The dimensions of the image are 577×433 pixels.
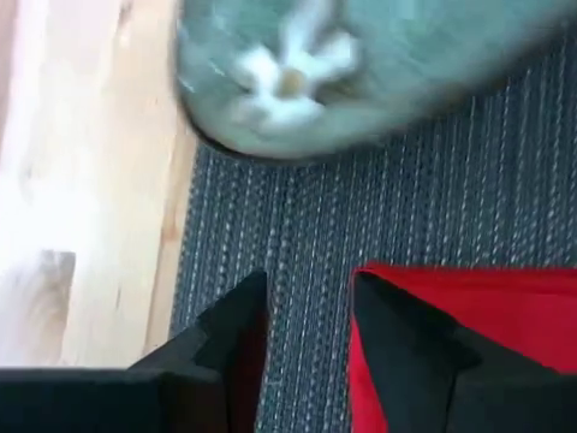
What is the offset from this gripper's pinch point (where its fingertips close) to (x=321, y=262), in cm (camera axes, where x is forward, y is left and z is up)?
(7.8, -0.9, -0.2)

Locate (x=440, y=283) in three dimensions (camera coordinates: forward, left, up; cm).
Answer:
(16.7, -6.4, -2.8)

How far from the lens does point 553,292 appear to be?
157 millimetres

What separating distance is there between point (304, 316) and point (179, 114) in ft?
0.406

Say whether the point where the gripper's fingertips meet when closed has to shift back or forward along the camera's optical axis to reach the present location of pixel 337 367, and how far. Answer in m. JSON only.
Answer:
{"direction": "forward", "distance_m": 0.071}

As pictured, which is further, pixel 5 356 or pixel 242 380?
pixel 5 356

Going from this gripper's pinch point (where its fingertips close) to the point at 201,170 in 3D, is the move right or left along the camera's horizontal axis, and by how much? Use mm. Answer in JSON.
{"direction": "left", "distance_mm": 52}

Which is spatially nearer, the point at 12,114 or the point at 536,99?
the point at 536,99

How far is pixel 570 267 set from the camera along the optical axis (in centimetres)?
16.9

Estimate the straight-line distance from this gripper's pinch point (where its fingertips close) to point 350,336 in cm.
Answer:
8.3

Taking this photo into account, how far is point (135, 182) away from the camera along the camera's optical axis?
8.13 inches

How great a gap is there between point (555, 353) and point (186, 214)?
0.569ft

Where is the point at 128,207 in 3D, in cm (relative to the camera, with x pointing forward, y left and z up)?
(20.6, 8.6, 0.5)

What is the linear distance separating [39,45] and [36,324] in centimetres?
16.2

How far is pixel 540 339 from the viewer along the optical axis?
0.512 ft

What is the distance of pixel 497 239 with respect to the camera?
0.178 m

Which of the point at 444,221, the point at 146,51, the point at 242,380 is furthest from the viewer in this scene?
the point at 146,51

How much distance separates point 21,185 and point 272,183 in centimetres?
14.6

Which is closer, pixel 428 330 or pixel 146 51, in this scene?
pixel 428 330

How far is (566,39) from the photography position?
0.604ft

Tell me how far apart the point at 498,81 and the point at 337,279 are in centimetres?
12.1

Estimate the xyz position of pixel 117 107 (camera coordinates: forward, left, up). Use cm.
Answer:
(21.3, 9.5, 6.1)

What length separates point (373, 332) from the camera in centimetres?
9.0

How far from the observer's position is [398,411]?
0.078 meters

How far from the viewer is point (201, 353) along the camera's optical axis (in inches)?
2.40

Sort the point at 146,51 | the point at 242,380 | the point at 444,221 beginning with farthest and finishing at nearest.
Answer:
the point at 146,51 → the point at 444,221 → the point at 242,380

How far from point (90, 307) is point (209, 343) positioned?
0.552ft
